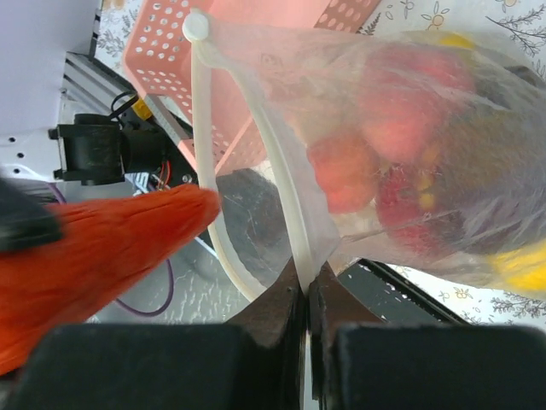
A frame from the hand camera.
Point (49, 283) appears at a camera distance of 8.8 cm.
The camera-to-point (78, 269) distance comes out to 9.3 cm.
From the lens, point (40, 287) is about 8.7 cm away.
